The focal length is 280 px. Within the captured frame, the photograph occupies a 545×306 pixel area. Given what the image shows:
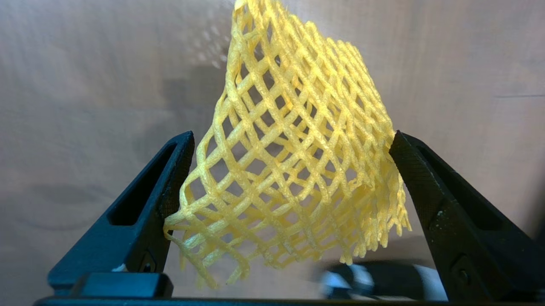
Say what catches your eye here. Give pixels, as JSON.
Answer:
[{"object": "yellow mesh cloth", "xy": [297, 161]}]

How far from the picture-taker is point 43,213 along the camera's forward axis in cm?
23.8

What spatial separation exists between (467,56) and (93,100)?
32.4 centimetres

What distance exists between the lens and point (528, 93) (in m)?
0.276

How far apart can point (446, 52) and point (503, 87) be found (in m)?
0.082

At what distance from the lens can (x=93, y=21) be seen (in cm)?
18.7

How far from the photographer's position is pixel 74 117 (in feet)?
0.692

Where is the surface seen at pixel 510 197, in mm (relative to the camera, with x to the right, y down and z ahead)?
(296, 54, 334)

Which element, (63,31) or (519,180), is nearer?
(63,31)

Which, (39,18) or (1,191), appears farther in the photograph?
(1,191)

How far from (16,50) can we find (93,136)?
73 millimetres

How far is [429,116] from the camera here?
0.877 feet

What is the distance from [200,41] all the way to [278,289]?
28.4 centimetres

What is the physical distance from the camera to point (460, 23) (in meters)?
0.234

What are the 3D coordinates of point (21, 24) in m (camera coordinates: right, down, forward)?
(-0.168, -0.087, 0.182)

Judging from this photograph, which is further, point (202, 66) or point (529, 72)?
point (529, 72)

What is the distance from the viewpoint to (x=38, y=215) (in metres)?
0.237

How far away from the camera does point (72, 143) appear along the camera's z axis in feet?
0.716
